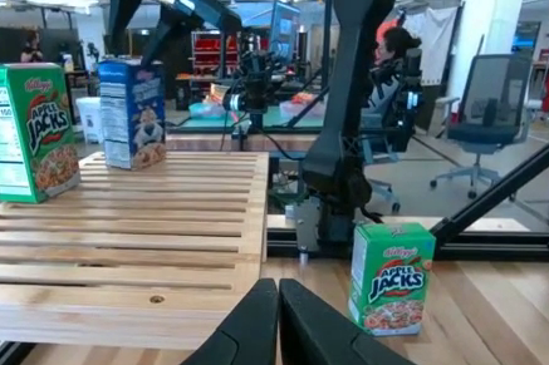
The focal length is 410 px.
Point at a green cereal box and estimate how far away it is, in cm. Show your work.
Position in the image: (29, 129)
Edges: (15, 64), (38, 202)
Size in pixels = sqrt((38 - 15)^2 + (202 - 64)^2) = 140 px
Actual size ≈ 12.1 cm
Depth = focal length * actual size / size in pixels = 410 * 12.1 / 140 = 35.4 cm
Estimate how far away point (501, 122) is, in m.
3.405
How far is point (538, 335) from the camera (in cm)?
45.7
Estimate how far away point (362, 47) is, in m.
0.540
